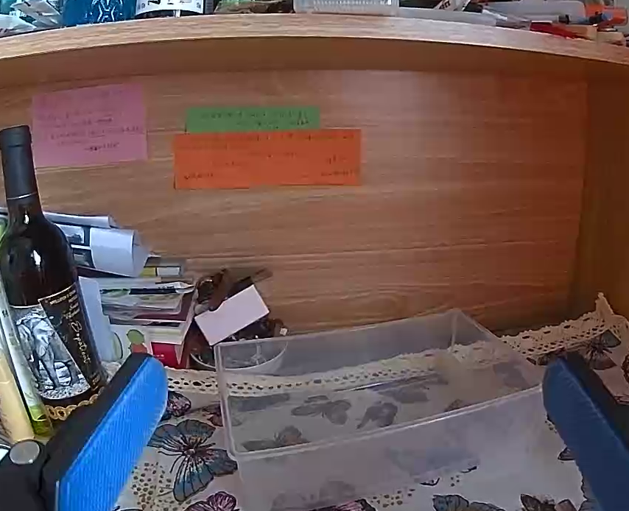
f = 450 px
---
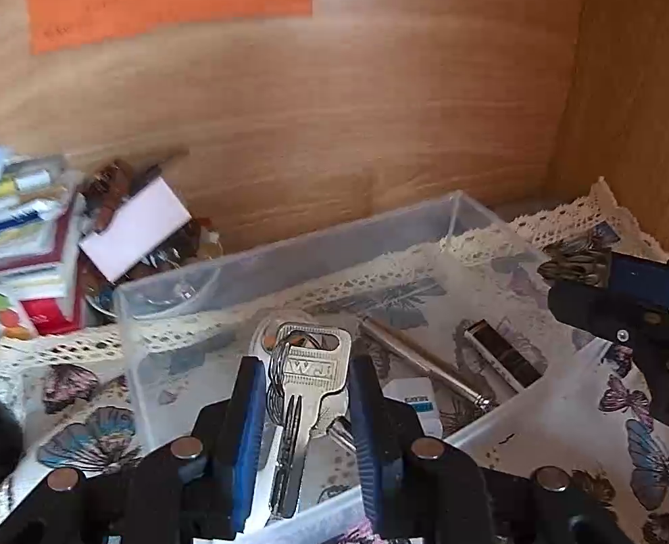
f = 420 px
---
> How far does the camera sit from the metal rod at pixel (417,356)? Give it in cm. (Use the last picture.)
27
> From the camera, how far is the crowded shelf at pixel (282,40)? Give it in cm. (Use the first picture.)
27
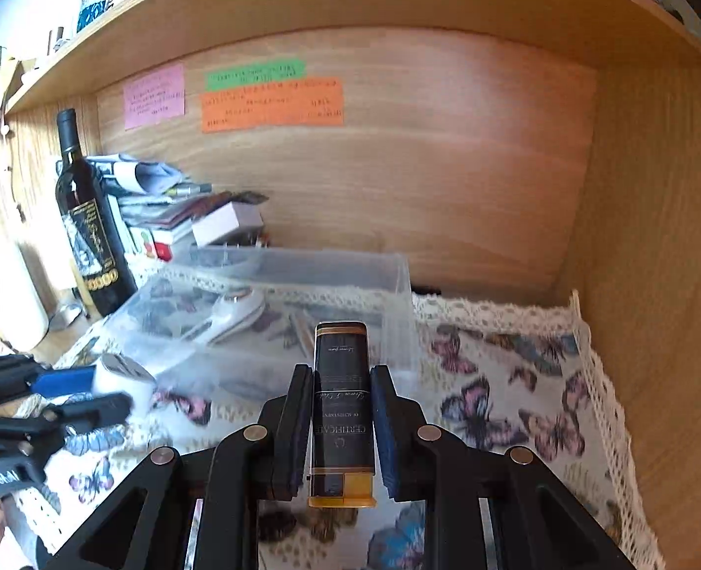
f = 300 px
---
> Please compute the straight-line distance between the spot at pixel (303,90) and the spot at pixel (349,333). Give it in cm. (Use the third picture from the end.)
26
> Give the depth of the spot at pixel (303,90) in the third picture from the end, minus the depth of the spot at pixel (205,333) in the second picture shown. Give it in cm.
19
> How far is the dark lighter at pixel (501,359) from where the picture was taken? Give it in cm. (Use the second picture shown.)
27
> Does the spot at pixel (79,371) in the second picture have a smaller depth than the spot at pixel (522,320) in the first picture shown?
yes
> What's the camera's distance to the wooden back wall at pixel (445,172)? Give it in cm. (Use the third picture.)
34
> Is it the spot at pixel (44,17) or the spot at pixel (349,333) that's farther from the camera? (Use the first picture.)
spot at pixel (349,333)
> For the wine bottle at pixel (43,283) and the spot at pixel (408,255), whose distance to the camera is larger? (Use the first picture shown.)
spot at pixel (408,255)
